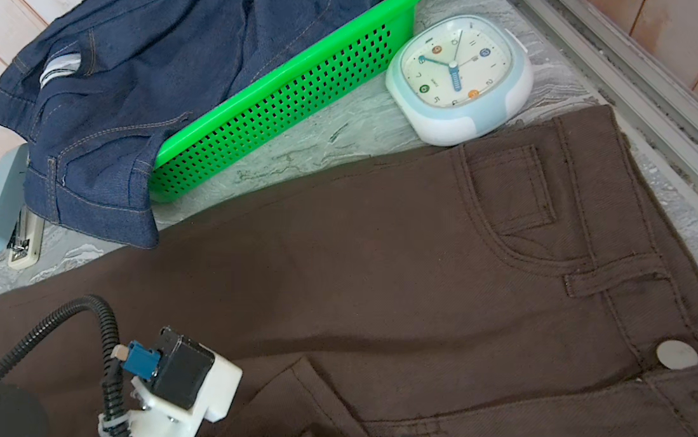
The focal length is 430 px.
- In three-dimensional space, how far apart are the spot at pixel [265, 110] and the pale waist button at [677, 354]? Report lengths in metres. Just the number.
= 0.308
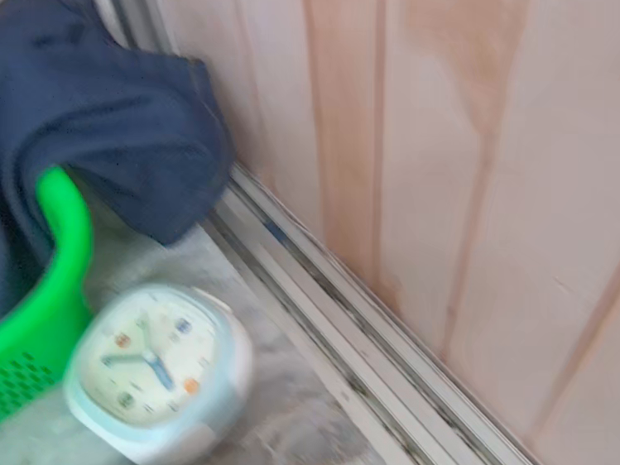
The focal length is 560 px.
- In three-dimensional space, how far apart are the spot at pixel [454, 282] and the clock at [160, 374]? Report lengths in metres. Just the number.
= 0.171
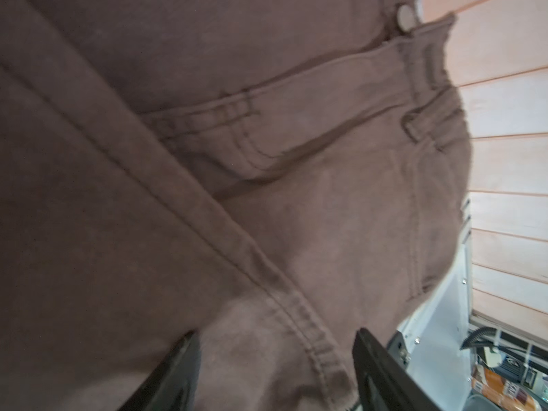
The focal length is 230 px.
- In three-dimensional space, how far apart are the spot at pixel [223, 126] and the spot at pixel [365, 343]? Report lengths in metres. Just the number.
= 0.094
